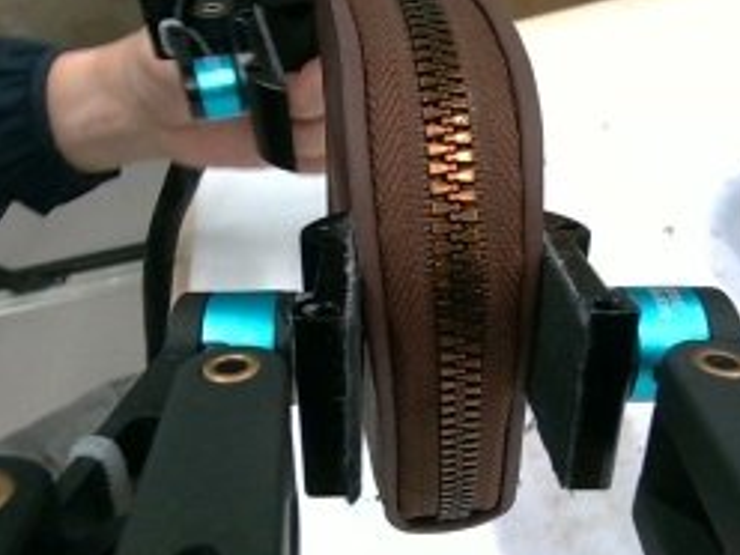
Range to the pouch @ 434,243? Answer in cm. Close to 9.2 cm.
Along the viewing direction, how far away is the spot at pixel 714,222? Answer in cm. The camera is 33.1 cm from the spot at pixel 714,222.
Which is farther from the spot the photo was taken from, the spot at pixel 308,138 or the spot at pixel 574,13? The spot at pixel 574,13 is the more distant one.
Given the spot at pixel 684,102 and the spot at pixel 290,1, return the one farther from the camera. The spot at pixel 684,102 is further.
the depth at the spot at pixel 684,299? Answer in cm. Somewhere near 8.9 cm.
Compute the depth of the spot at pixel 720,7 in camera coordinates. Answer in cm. Roughly 55.0 cm from the viewpoint.
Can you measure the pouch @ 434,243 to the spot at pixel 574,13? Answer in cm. It comes to 58.3 cm.
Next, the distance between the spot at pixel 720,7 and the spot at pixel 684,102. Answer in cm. roughly 18.5 cm
